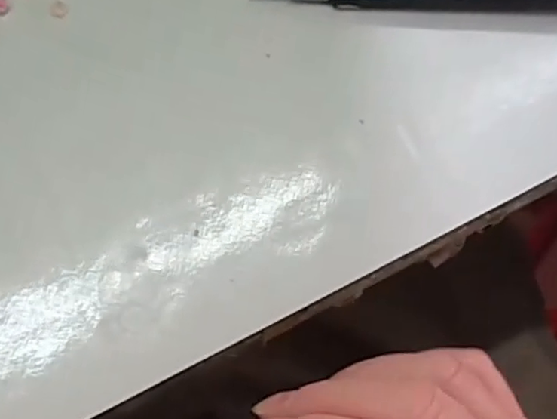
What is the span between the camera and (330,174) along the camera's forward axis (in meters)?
0.247

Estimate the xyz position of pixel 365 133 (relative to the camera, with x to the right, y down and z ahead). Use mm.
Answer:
(36, -31, 246)

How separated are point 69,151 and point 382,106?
12.3 cm

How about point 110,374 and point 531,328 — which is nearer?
point 110,374

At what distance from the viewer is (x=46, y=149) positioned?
23.0 centimetres

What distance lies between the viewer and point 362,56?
9.58 inches

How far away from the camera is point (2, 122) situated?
234 millimetres

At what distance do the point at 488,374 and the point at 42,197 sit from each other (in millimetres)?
168

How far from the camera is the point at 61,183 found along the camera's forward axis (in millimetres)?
228

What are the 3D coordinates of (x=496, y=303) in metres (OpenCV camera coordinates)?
(0.166, 0.072, 0.443)

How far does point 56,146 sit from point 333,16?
11.8 centimetres

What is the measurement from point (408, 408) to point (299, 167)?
0.376ft

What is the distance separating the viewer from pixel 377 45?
0.242 meters

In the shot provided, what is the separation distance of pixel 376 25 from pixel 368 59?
1.3 cm

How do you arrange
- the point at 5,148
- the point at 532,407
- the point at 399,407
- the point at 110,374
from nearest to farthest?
1. the point at 399,407
2. the point at 110,374
3. the point at 5,148
4. the point at 532,407

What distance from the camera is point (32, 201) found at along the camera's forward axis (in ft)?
0.733

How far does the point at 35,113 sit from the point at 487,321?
0.341m

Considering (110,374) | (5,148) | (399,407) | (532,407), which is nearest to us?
(399,407)

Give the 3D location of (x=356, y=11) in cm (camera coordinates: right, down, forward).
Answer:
(3.1, -7.8, 24.0)

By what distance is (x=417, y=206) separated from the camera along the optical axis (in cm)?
24.0

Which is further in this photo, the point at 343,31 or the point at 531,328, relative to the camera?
the point at 531,328

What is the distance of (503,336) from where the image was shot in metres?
0.430
